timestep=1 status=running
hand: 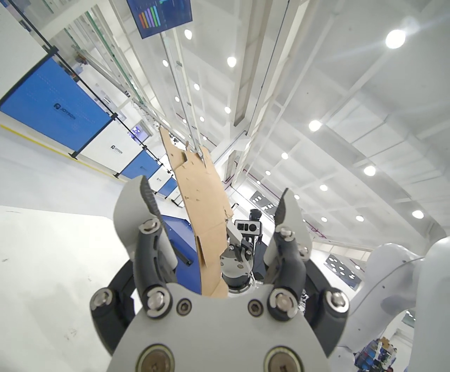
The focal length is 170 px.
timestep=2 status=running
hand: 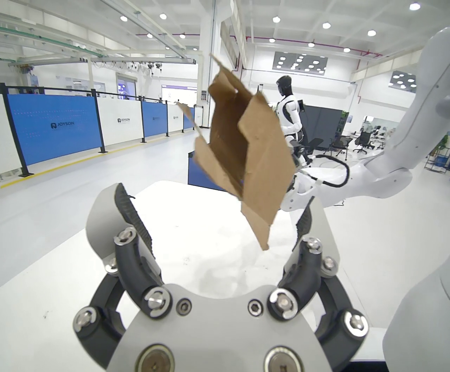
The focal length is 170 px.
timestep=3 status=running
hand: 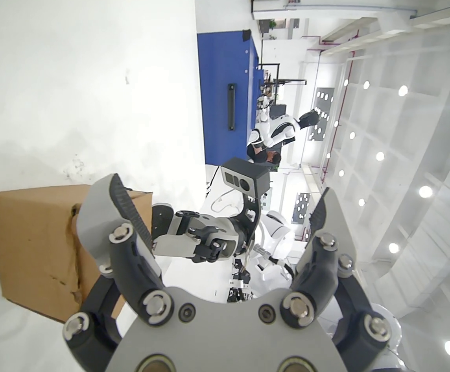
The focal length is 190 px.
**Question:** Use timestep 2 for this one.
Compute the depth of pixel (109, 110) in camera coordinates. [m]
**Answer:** 3.19 m

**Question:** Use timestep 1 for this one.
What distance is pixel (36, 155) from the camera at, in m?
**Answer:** 1.98 m

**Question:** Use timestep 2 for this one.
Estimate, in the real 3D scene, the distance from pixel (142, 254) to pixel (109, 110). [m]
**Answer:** 4.08 m

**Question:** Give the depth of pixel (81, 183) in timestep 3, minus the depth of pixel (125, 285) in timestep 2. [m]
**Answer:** 0.12 m

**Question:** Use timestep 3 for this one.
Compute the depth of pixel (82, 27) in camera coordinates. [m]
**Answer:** 0.17 m

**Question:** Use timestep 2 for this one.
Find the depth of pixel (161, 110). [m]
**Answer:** 4.57 m

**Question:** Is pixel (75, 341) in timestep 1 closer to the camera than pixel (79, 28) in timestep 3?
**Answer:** No

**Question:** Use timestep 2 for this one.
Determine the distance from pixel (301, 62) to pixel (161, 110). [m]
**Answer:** 5.41 m

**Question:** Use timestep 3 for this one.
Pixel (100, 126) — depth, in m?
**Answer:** 0.21 m

